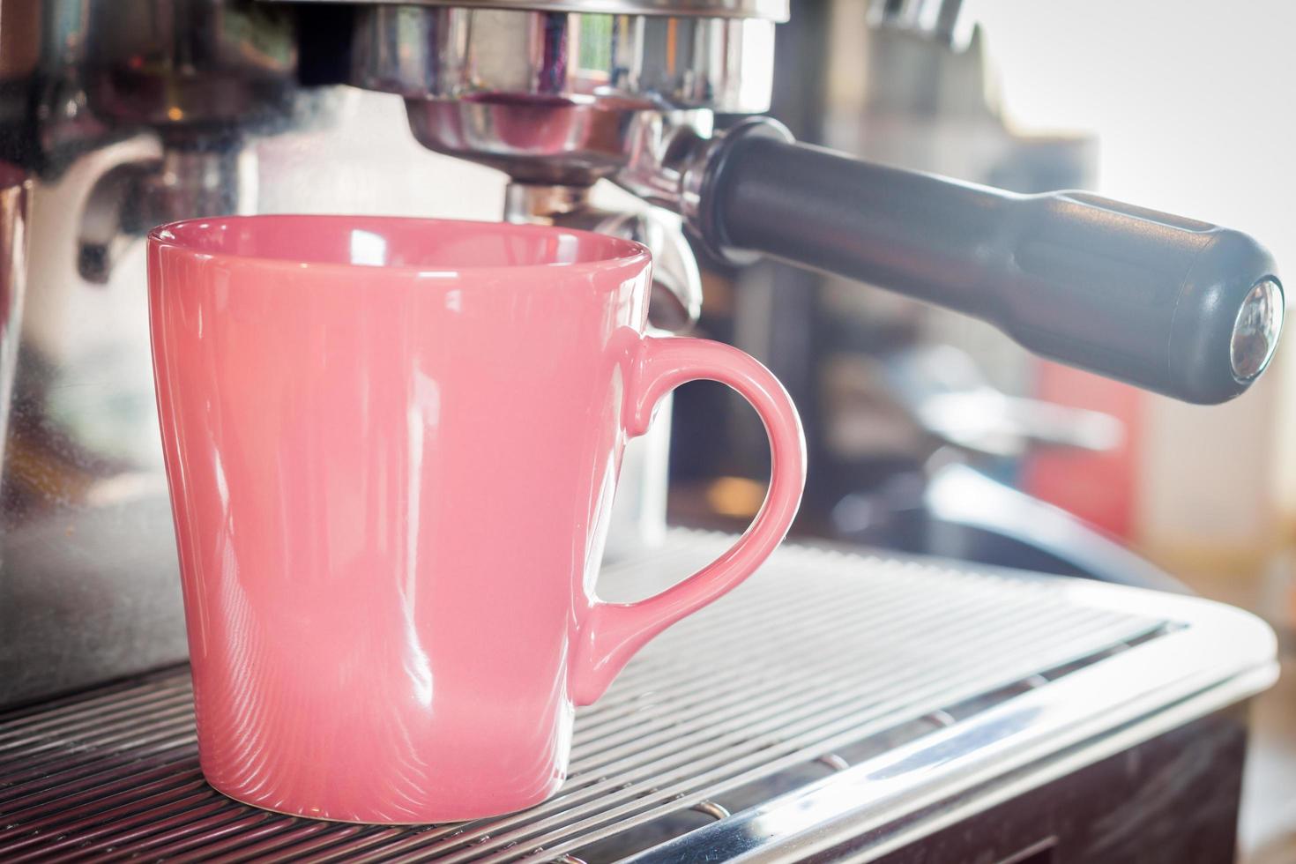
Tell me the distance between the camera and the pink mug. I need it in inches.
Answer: ~15.3 in
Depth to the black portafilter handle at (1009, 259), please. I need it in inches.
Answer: ~16.6 in
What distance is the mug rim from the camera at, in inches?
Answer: ~15.1 in
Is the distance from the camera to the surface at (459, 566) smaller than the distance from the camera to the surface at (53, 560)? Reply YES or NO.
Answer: YES
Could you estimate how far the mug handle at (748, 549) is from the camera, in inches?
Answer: ~16.7 in
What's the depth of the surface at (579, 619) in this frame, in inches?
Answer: ~16.5 in
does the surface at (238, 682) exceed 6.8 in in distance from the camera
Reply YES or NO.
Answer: YES
